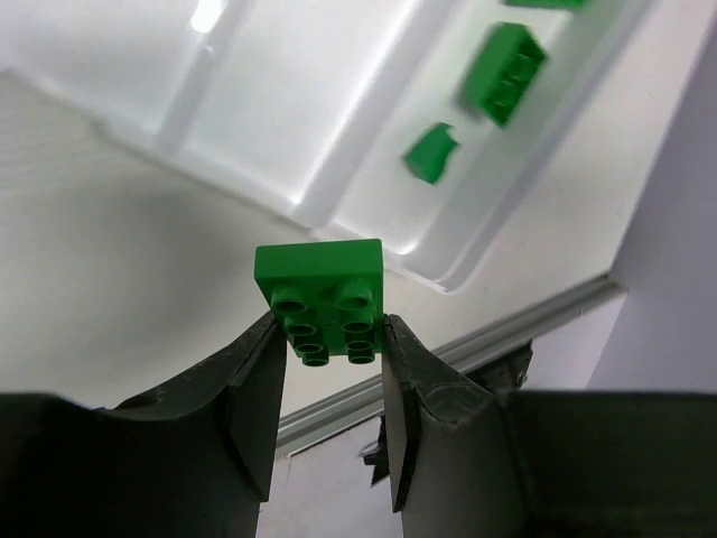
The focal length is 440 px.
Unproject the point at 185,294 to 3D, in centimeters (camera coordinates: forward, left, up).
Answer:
(23.8, 8.9, -1.1)

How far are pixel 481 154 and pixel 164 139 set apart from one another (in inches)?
7.85

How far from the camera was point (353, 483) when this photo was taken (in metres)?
0.442

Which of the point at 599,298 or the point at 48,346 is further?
the point at 599,298

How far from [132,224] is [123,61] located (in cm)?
7.1

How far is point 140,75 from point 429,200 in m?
0.185

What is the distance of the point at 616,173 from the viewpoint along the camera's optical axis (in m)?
0.416

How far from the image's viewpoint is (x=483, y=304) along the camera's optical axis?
406 millimetres

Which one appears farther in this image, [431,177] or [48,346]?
[431,177]

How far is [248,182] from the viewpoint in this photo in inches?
8.68

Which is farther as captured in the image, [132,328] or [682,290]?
[682,290]

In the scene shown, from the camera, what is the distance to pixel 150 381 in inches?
10.02

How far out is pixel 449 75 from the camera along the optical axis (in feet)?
0.830

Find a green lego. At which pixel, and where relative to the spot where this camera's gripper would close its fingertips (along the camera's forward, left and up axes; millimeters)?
[323,294], offset (-37, 1, 11)

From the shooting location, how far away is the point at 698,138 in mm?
455

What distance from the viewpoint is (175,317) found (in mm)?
242

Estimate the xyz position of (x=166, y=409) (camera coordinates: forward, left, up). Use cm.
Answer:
(6.8, 2.8, -2.1)

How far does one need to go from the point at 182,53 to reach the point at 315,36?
0.062 meters
